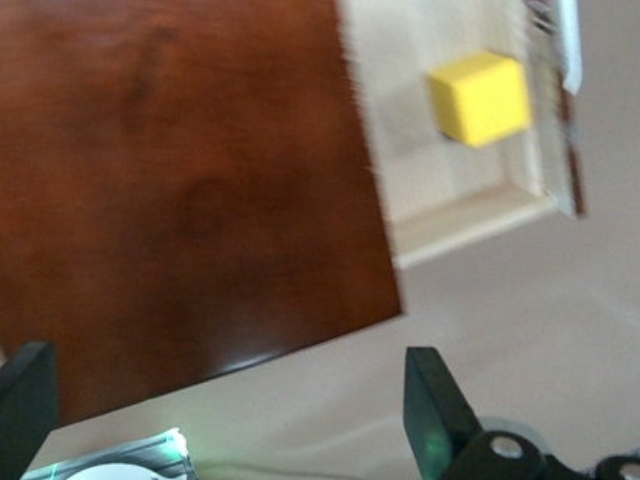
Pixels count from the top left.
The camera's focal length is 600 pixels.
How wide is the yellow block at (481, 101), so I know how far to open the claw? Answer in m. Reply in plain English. For the yellow block at (481, 101), the width is 0.069 m.
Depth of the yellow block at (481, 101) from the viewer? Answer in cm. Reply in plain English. From the lens, the yellow block at (481, 101) is about 44.5 cm away.
